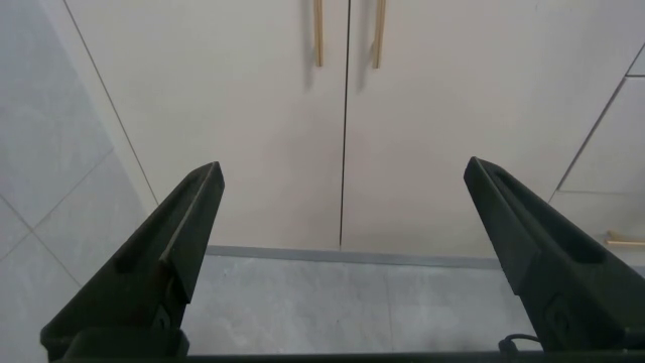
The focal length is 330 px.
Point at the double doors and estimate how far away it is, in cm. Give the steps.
Location: (423, 120)
Edges: (123, 128), (591, 128)
Size in the image = 591 - 123 = 468 px
Real size ≈ 79.9 cm
Distance from the camera = focal length · real size / size in the image = 330 · 79.9 / 468 = 56.3 cm
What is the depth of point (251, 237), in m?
0.757
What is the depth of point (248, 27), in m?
0.458
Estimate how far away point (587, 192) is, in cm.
62.0
